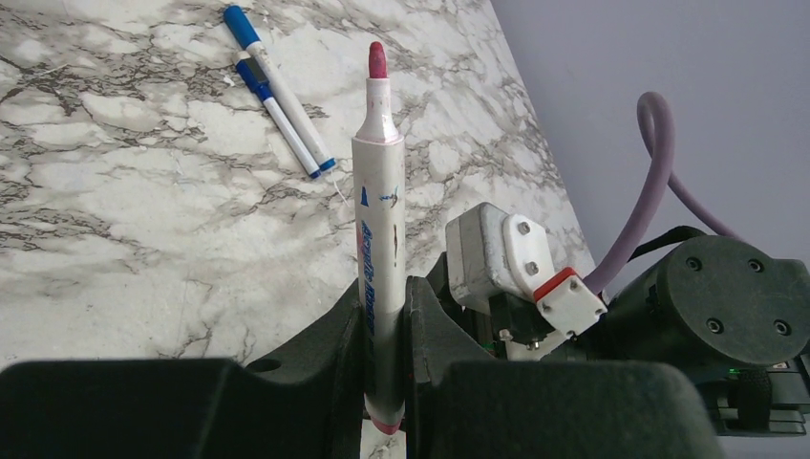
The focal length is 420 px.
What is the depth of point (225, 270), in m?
0.263
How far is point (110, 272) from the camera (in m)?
0.217
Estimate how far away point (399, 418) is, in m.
0.121
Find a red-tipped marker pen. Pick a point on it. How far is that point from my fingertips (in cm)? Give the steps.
Where the fingertips would meet: pixel (388, 286), depth ≈ 14.9 cm
Red-tipped marker pen: pixel (378, 142), depth ≈ 9.2 cm
Forward = object depth − fingertip depth = 9.2 − 14.9 = -5.7 cm
Right of the fingertips ≈ 0.1 cm
Down from the fingertips ≈ -3.9 cm
Straight-line distance = √(forward² + right² + down²) = √((-5.7)² + 0.1² + (-3.9)²) = 6.9 cm
